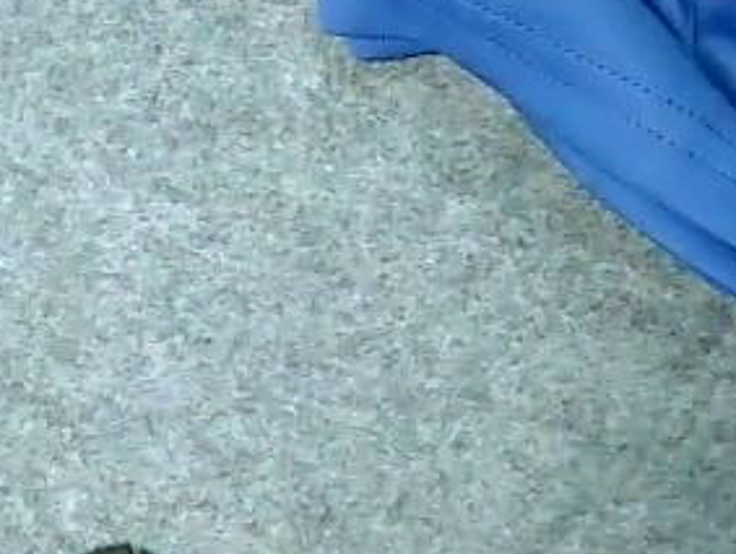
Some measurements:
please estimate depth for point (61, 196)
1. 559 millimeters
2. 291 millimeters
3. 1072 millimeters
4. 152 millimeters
2
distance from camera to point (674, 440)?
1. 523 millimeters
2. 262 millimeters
2
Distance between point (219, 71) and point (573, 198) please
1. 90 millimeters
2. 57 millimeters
1
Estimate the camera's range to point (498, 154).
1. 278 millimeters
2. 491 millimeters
1
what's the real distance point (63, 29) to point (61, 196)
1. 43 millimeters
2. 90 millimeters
1
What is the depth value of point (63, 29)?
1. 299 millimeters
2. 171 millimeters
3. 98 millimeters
1
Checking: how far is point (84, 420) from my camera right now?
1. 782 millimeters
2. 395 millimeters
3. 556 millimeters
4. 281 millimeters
4
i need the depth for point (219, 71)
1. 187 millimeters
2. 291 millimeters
2
